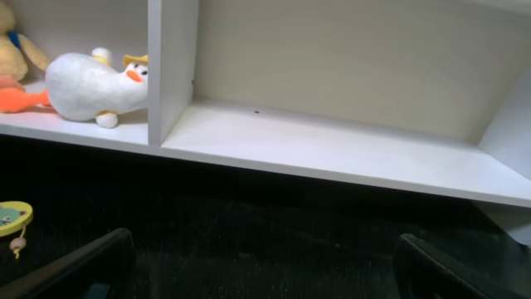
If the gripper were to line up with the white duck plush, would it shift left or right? Left.
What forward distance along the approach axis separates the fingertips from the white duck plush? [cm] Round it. About 22 cm.
